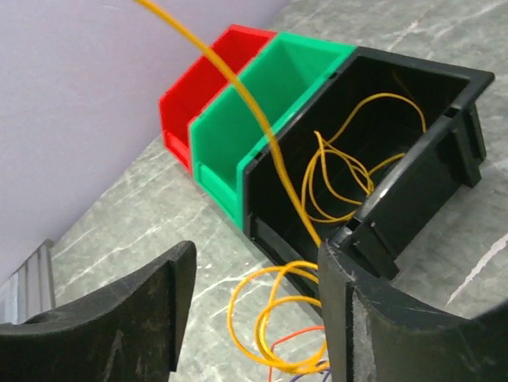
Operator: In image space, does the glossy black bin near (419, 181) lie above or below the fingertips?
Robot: above
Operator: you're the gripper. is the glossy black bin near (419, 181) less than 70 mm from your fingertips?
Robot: no
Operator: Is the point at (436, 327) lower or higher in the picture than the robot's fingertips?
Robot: lower
